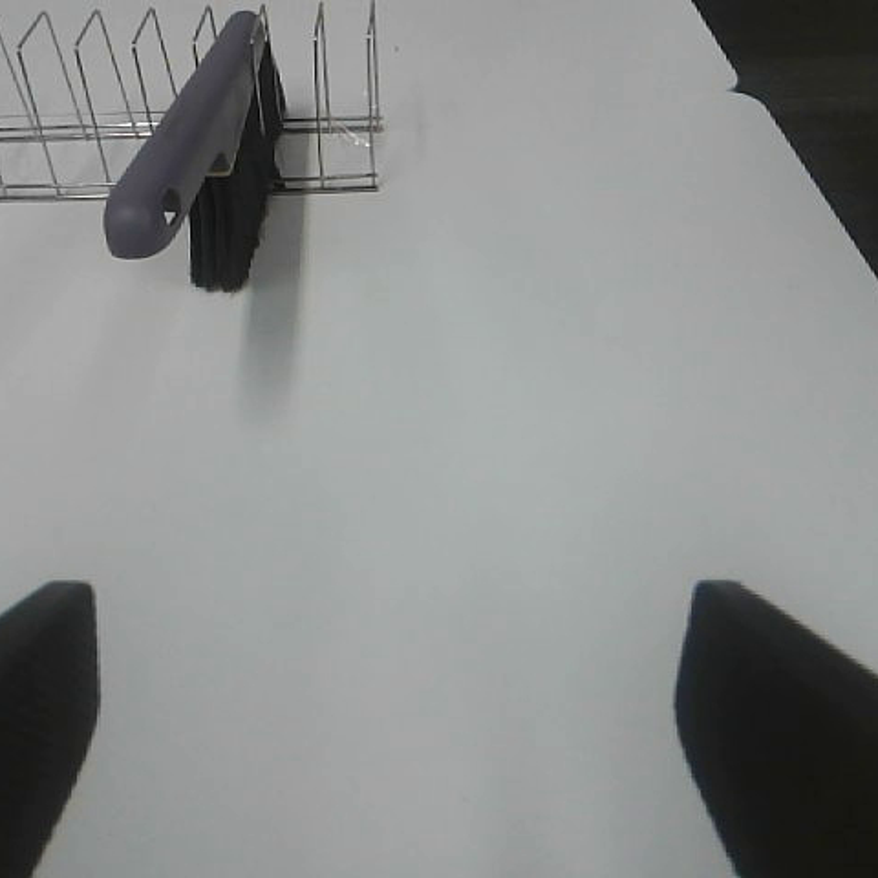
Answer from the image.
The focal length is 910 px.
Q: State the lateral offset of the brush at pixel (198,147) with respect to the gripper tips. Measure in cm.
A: Around 8.6cm left.
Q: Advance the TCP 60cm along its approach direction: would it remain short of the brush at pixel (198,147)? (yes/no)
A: No
